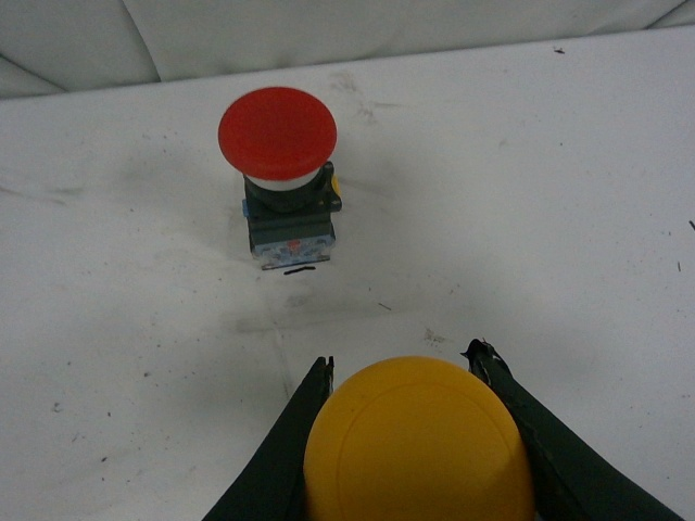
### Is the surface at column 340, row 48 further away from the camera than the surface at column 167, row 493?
Yes.

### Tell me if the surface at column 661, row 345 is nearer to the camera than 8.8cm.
No.

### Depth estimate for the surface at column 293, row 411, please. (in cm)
7.7

